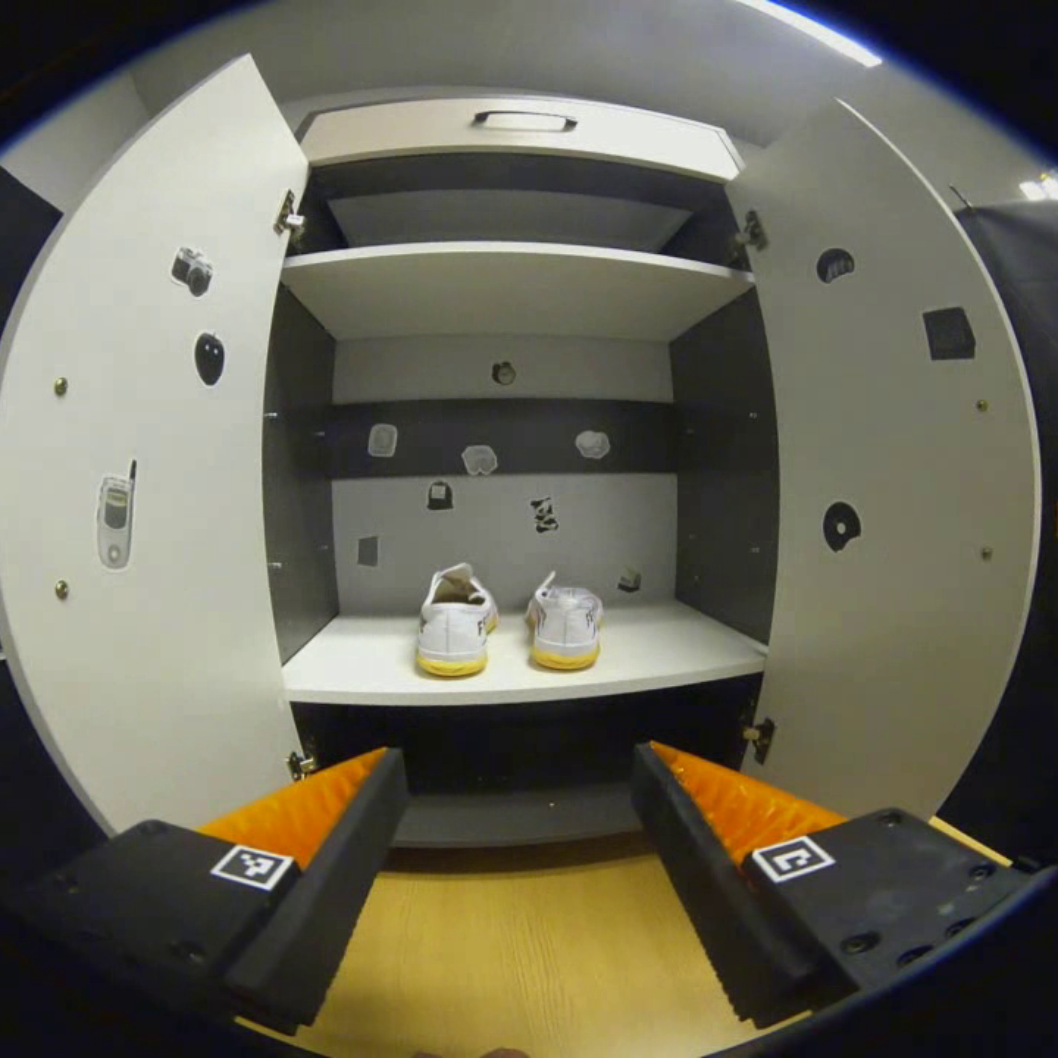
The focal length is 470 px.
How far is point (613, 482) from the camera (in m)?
0.65
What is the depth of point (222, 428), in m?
0.28
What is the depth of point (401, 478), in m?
0.63
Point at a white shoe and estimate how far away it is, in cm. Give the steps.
Location: (457, 607)
Endpoints: (422, 615), (495, 624)
Apparent size = sqrt((495 - 422)**2 + (624 - 615)**2) = 74 px
Actual size ~ 6.8 cm
Depth = focal length * actual size / apparent size = 470 * 6.8 / 74 = 43.2 cm
